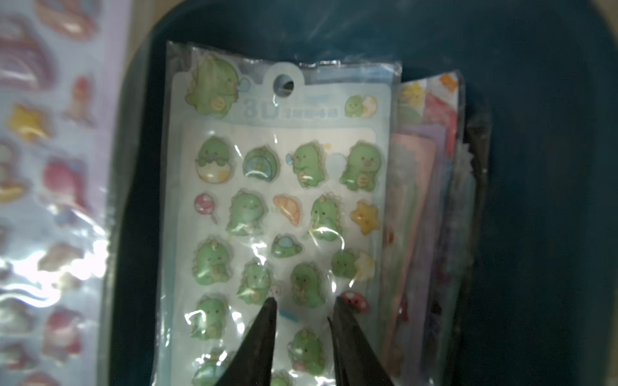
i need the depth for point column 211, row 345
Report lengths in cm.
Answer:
10.1 cm
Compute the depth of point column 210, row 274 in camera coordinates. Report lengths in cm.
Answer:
10.2 cm
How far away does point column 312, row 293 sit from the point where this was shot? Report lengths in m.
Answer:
0.097 m
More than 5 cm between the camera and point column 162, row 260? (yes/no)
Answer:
Yes
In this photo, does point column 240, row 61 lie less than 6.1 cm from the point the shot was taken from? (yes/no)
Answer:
No
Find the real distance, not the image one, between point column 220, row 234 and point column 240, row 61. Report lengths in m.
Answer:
0.076 m
